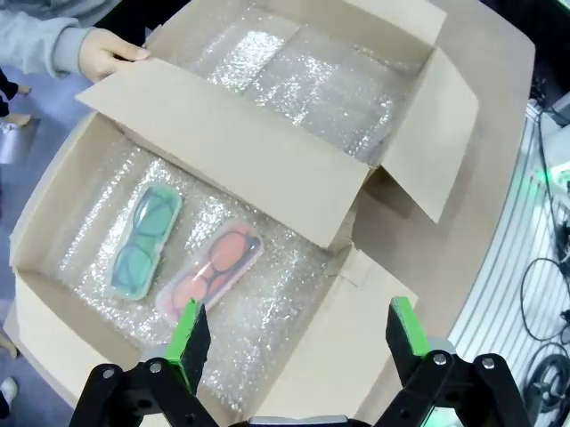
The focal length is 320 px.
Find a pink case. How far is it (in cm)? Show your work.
Pixel: (234, 248)
Edge pixels: (192, 257), (227, 290)
Apparent size = √((227 − 192)² + (290 − 257)²) = 48 px
Actual size ≈ 6.5 cm
Distance = focal length × actual size ÷ apparent size = 320 × 6.5 ÷ 48 = 43.3 cm
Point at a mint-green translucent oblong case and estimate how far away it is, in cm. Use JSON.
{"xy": [153, 217], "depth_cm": 40.8}
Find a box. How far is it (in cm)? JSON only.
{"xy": [422, 153], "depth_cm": 37.0}
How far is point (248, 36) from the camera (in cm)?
50.4
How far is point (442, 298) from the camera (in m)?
0.423
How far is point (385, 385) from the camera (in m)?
0.392
